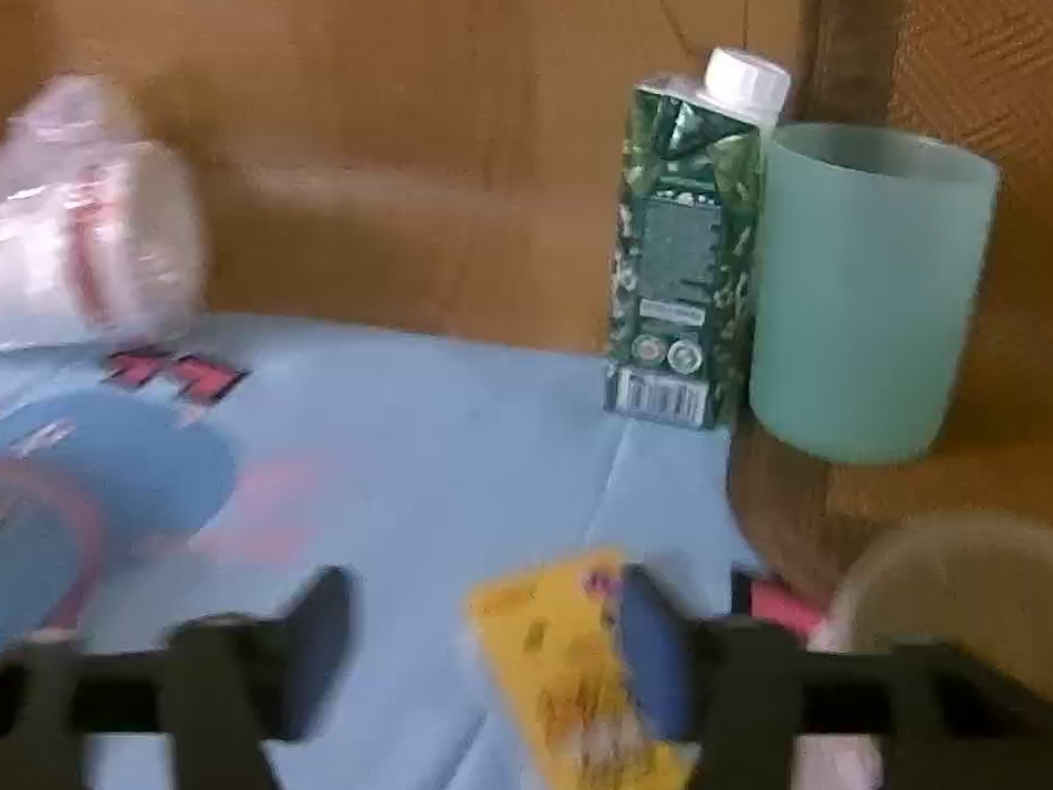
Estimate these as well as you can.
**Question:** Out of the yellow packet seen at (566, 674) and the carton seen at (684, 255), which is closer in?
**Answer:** It's the yellow packet.

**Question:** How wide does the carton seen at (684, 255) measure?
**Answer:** 4.7 cm

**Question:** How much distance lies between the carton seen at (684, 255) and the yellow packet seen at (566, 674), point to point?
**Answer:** Best guess: 14.3 cm.

